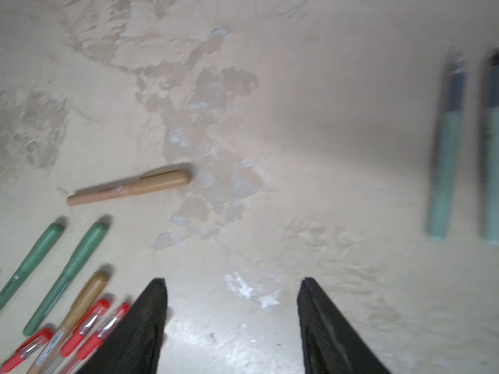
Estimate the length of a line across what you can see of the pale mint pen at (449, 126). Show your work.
Physical span: about 12.7 cm
Endpoints: (437, 241), (458, 53)
Apparent span = sqrt((458 - 437)^2 + (241 - 53)^2) = 189 px
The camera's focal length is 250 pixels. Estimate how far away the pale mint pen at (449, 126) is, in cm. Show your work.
Distance = focal length * physical span / apparent span = 250 * 12.7 / 189 = 16.8 cm
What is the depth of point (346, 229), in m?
0.19
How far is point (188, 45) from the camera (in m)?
0.25
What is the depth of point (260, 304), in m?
0.20
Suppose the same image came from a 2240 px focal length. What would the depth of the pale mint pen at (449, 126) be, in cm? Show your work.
Distance = focal length * physical span / apparent span = 2240 * 12.7 / 189 = 150.5 cm
